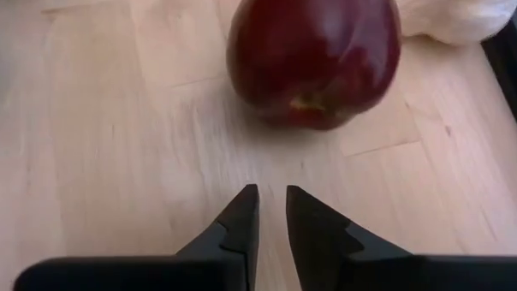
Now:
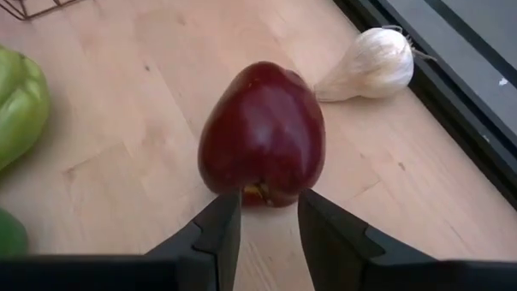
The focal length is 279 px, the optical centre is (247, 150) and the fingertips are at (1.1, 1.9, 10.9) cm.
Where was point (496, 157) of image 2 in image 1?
out of view
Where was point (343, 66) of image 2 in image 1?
out of view
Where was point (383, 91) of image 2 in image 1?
[464, 29]
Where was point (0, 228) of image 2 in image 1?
out of view
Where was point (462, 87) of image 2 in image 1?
out of view
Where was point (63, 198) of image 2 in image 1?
[34, 43]
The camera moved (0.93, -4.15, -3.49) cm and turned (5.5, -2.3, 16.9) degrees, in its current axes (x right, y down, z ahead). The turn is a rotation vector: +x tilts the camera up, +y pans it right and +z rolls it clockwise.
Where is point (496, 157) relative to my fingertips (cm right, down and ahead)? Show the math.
In image 1: out of view, so can't triangulate
Depth ≈ 17.8 cm
Right of the camera ≈ 16.1 cm
Down from the camera ≈ 0.5 cm
Offset = (right, down, depth) - fingertips = (16.1, 0.5, 17.8) - (1.1, 1.9, 10.9) = (15.0, -1.4, 6.9) cm
Would the fingertips close on that exact spot? no
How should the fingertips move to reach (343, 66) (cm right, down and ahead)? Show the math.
In image 1: out of view, so can't triangulate
Depth ≈ 18.9 cm
Right of the camera = (x - centre x) * depth / focal length = (343 - 247) * 18.9 / 279 = 6.5 cm
Down from the camera = (y - centre y) * depth / focal length = (66 - 150) * 18.9 / 279 = -5.7 cm
Offset = (right, down, depth) - fingertips = (6.5, -5.7, 18.9) - (1.1, 1.9, 10.9) = (5.4, -7.6, 8.0) cm
Would the fingertips close on that exact spot? no
